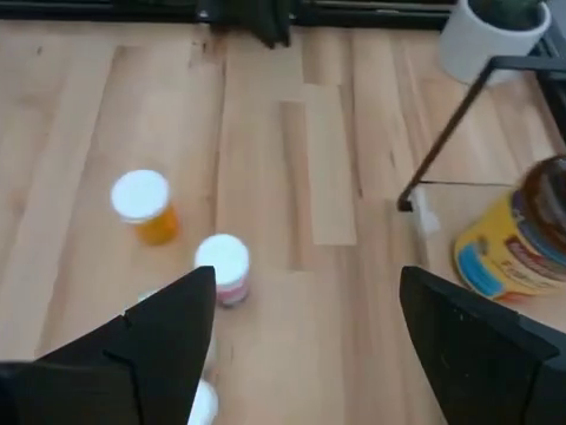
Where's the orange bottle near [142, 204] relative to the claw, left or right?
left
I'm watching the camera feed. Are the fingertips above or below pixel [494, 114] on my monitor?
below
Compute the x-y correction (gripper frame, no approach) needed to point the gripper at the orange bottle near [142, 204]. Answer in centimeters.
11.8cm to the left, then 4.3cm down
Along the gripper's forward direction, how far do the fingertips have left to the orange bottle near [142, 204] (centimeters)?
about 18.9cm
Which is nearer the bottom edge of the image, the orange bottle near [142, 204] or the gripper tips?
the gripper tips
